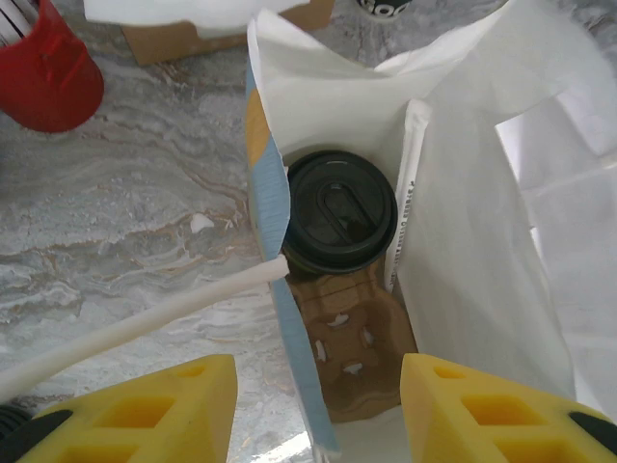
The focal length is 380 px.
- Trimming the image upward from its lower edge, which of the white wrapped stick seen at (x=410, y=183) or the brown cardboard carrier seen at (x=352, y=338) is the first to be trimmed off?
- the brown cardboard carrier
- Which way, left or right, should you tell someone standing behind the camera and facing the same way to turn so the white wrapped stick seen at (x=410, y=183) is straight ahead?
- right
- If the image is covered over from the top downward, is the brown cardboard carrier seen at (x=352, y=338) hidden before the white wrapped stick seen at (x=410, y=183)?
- no
